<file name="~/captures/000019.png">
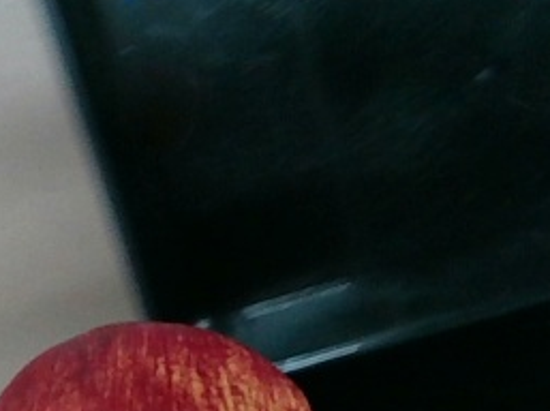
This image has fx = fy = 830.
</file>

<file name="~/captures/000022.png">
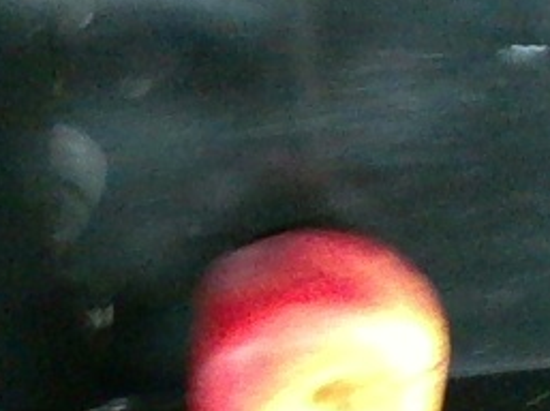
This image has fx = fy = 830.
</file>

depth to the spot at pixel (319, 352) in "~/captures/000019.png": 38.7 cm
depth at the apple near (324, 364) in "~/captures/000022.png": 21.6 cm
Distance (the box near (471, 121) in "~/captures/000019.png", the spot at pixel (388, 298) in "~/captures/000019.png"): 8.7 cm
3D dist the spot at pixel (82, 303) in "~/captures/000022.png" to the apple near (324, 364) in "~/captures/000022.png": 9.6 cm
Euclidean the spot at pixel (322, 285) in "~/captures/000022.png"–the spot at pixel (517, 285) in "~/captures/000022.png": 9.7 cm
